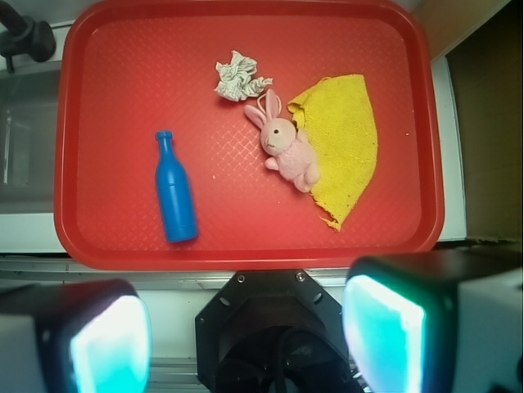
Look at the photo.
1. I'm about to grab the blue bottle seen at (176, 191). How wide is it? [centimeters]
3.1 cm
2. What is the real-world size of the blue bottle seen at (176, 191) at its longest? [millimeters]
109 mm
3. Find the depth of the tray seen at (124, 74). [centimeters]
28.8 cm
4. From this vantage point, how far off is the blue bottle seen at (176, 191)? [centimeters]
25.8 cm
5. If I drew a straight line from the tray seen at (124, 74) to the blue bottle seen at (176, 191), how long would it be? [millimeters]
150 mm
